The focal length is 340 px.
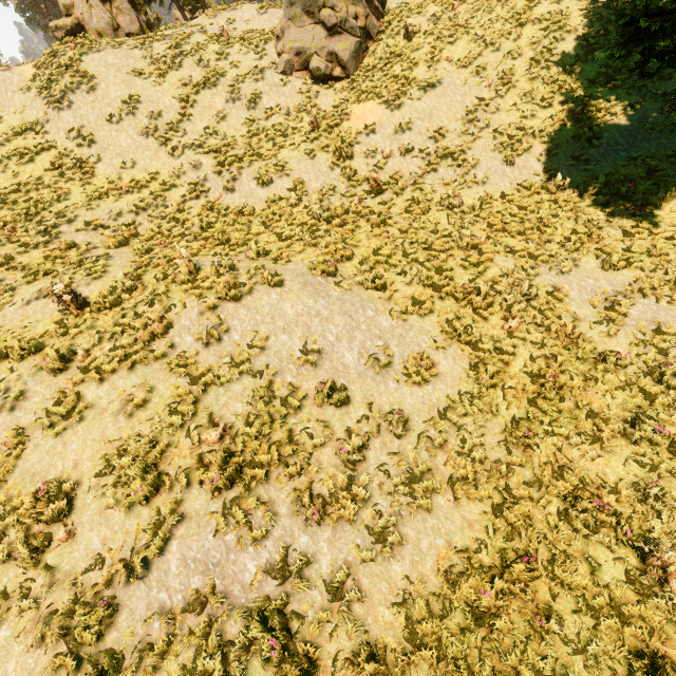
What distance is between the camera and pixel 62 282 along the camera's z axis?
7.79 m

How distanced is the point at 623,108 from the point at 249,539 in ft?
56.3

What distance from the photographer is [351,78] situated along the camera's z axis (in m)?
14.5

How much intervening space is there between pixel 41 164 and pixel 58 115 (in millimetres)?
2303

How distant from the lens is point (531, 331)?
314 inches

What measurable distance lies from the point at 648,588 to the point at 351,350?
19.5ft

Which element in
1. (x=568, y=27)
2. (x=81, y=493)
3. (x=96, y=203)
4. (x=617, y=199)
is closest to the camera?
(x=81, y=493)

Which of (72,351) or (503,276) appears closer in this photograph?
(72,351)

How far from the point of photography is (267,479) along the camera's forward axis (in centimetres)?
564

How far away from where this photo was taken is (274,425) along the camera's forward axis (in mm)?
6176

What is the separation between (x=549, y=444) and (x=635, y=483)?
1.34m

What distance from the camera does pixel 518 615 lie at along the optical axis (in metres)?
4.83

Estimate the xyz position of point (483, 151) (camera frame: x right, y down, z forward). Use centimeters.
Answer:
(526, -675, 1224)

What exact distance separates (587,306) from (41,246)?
15555mm

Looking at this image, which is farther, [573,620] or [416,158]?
[416,158]

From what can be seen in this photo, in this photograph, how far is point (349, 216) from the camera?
410 inches

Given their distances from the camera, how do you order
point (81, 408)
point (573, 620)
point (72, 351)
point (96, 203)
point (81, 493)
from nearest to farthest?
1. point (573, 620)
2. point (81, 493)
3. point (81, 408)
4. point (72, 351)
5. point (96, 203)

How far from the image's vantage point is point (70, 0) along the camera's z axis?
51.6 ft

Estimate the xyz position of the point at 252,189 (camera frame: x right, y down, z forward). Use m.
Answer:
(-3.05, -5.33, 12.13)

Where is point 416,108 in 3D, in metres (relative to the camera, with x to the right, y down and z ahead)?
(3.01, -8.80, 12.95)

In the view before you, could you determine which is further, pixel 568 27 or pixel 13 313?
pixel 568 27

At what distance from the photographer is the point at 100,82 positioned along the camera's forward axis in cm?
1384

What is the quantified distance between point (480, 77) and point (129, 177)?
46.3 feet
